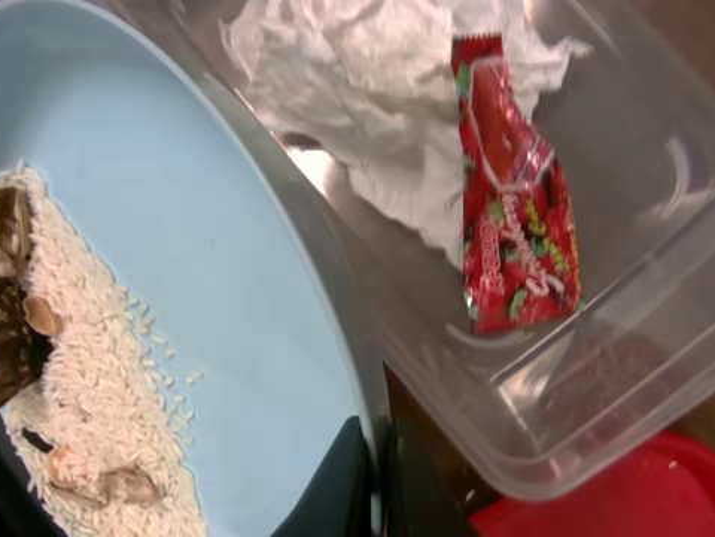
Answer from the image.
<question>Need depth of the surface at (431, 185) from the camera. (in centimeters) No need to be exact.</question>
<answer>It's 23 centimeters away.</answer>
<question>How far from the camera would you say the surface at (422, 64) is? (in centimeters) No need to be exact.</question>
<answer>Around 23 centimeters.</answer>
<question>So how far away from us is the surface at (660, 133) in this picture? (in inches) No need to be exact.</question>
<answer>Somewhere near 9 inches.</answer>
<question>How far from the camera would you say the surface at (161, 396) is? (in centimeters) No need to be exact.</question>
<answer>It's about 15 centimeters away.</answer>
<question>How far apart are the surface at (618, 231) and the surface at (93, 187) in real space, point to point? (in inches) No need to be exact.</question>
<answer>Looks like 9 inches.</answer>
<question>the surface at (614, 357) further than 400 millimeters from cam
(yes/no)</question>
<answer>No.</answer>
